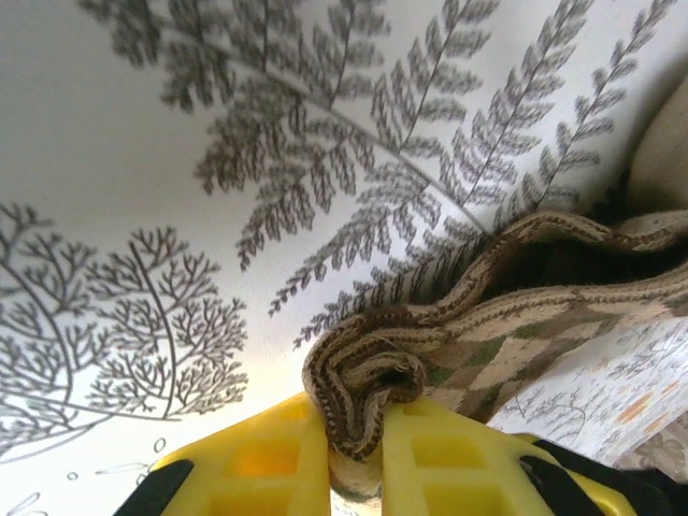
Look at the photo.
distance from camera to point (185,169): 0.05m
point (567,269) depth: 0.10m
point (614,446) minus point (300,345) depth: 0.38m
